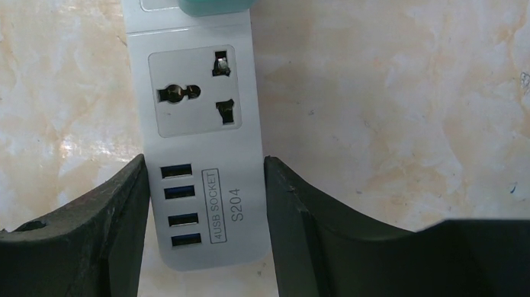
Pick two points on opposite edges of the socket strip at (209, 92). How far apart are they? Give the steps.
Physical size ≈ 4.7 cm
Opposite edges: (137, 103), (255, 86)
Size in the image = sqrt((255 - 137)^2 + (103 - 86)^2) = 119 px
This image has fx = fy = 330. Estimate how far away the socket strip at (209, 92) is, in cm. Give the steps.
Distance from the camera = focal length * physical size / size in the image = 330 * 4.7 / 119 = 13.0 cm
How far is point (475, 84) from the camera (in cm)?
16.5
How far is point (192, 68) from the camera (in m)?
0.13
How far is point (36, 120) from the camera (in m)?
0.16
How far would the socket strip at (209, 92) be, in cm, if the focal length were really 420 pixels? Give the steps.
Distance from the camera = focal length * physical size / size in the image = 420 * 4.7 / 119 = 16.6 cm
